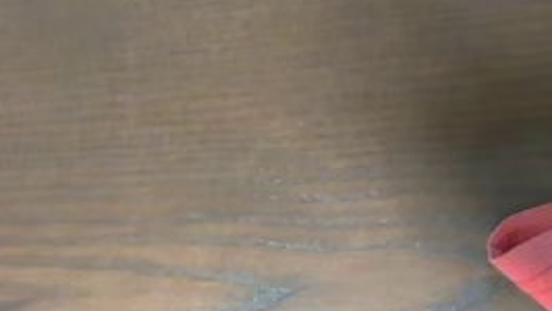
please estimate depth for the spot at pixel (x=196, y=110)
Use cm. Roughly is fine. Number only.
30
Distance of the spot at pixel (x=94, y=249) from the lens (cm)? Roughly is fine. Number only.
29
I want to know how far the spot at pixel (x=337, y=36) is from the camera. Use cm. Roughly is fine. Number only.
29
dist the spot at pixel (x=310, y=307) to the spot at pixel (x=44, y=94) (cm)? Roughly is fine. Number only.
15
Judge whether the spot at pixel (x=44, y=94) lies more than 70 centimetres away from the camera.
no
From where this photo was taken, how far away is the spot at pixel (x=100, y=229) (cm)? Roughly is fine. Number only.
29
